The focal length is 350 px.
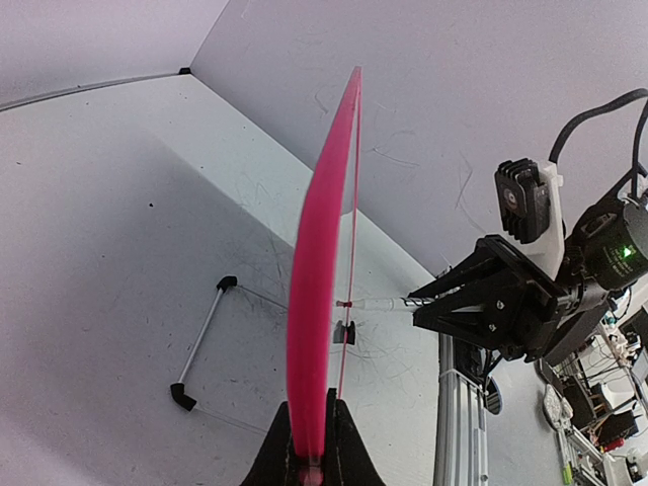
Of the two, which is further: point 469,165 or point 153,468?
point 469,165

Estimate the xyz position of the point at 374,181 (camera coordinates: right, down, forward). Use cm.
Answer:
(12.1, -11.3, 70.0)

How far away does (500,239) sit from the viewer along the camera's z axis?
26.6cm

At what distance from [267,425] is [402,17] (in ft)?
2.219

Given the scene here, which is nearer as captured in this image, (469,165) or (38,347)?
(38,347)

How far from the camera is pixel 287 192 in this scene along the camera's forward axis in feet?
1.892

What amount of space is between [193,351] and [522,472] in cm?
59.6

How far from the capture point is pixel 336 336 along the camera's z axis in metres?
0.413

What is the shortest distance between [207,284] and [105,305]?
11.4 centimetres

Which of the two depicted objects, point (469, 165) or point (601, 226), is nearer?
point (601, 226)

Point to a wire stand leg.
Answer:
(198, 339)

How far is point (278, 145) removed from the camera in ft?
2.226

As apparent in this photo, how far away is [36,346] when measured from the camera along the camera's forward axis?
19.8cm

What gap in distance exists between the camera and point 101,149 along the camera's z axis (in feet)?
1.225

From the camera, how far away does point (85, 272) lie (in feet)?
0.874

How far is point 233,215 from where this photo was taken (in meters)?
0.453

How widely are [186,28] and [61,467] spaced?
2.351ft

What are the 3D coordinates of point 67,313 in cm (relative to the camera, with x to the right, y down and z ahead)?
(-20.8, 6.4, 23.3)
